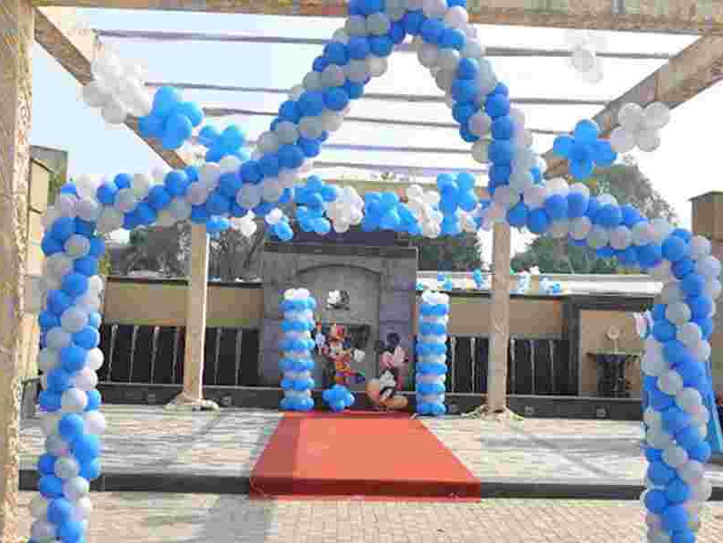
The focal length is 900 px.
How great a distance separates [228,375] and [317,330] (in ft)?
6.87

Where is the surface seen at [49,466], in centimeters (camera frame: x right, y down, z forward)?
(-191, 120, 559)

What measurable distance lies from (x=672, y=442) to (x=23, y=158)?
4.45 meters

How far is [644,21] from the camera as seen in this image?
18.8 feet

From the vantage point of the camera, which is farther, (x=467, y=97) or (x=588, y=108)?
(x=588, y=108)

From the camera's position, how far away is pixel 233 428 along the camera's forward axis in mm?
12500

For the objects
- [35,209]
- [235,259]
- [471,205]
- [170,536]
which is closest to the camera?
[170,536]

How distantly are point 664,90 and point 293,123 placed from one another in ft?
13.6

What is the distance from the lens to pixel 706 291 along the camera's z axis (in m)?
5.57

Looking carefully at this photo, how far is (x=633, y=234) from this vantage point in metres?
5.53

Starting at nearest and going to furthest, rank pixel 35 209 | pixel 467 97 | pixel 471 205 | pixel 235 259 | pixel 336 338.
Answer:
pixel 467 97 < pixel 471 205 < pixel 35 209 < pixel 336 338 < pixel 235 259

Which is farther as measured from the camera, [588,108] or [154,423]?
[154,423]

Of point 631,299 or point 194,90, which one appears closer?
point 194,90

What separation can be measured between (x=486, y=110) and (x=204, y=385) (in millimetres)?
12208

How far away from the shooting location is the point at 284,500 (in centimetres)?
812

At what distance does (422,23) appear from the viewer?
5.18 m

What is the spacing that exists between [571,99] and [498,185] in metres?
5.26

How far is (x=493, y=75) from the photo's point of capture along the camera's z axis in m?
5.25

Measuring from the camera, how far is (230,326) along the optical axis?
60.8ft

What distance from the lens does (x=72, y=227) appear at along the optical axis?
570 centimetres

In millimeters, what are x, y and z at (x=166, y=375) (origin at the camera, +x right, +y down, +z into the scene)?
(-3871, 2061, 18024)

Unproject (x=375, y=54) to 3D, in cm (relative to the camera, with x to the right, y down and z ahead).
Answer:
(8, -126, 524)

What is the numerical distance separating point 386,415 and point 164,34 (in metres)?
8.19
